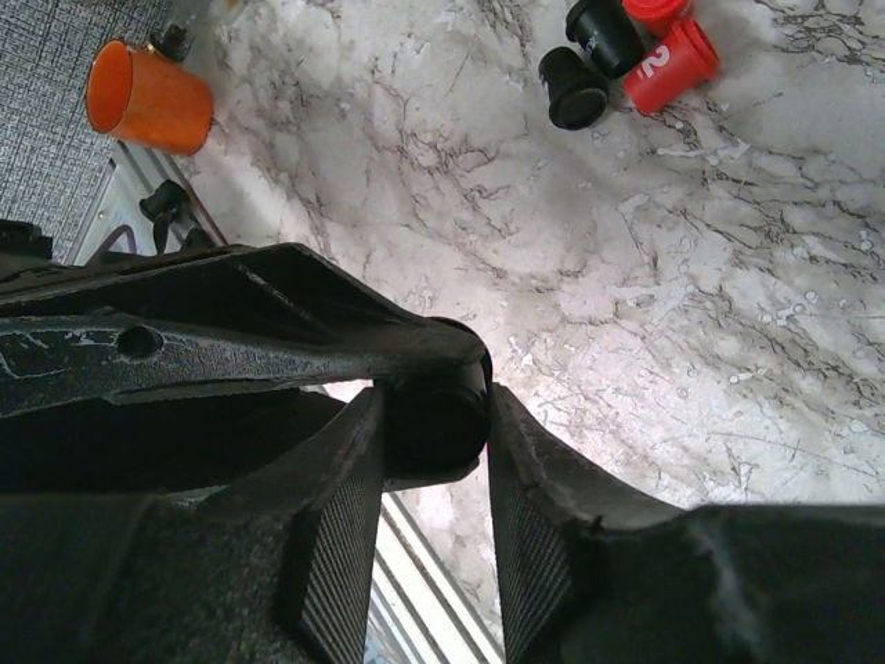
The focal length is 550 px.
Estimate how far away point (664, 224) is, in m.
0.31
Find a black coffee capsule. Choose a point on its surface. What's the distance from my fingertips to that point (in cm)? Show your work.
Where the fingertips would meet: at (424, 401), depth ≈ 14.9 cm
Black coffee capsule: at (575, 90), depth ≈ 30.6 cm
Forward = object depth - fingertip depth = 30.6 - 14.9 = 15.7 cm
Right of the fingertips ≈ 8.0 cm
Down from the fingertips ≈ -15.6 cm
Total distance = sqrt(forward^2 + right^2 + down^2) = sqrt(15.7^2 + 8.0^2 + (-15.6)^2) = 23.5 cm
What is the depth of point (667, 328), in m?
0.31
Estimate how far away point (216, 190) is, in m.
0.54
